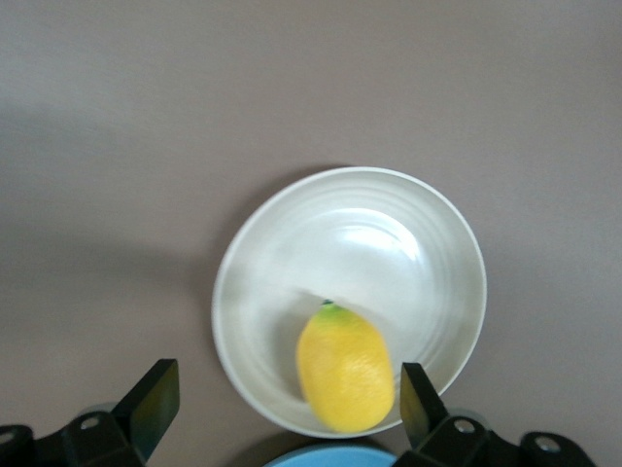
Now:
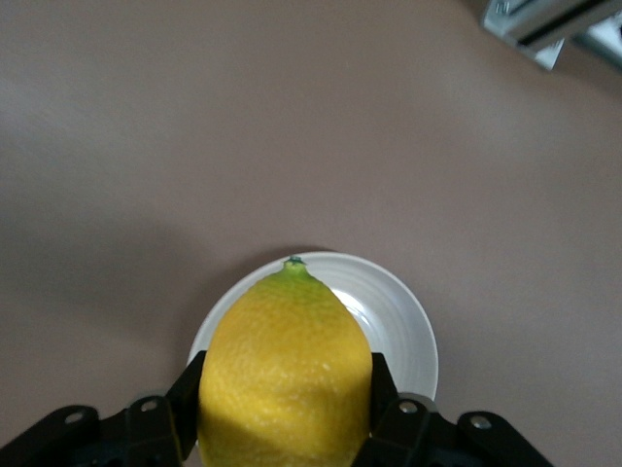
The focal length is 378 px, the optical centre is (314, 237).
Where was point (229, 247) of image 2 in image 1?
[244, 174]
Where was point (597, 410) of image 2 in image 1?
out of view
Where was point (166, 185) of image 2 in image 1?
[164, 108]
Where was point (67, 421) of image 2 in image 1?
on the gripper
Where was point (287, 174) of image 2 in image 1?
[299, 83]
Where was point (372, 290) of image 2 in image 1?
[408, 207]
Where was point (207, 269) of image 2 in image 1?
[223, 201]
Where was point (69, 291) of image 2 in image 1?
[78, 237]
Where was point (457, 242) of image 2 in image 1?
[501, 146]
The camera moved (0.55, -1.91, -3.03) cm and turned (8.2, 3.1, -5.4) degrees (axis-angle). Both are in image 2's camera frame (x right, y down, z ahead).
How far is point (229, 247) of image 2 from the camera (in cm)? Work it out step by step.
Match in image 1: (244, 174)
Lens distortion: small
Corrected for the turn = (244, 174) rotated by (-8.2, -3.1, 5.4) degrees = (228, 221)
Shift in y = 221 − 247 = -26 px
Pixels from centre = 221 − 237 = -16 px
Depth = (focal length × move down − pixels from centre × move ahead) / shift = (378 × (-1.91) − (-16) × (-3.03)) / (-26) = (-721.98 − 48.48) / (-26) = -770.46 / (-26) = 29.6 cm
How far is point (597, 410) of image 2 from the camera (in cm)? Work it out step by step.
Match in image 1: out of view, so can't triangulate
Depth by eye ≈ 37.8 cm
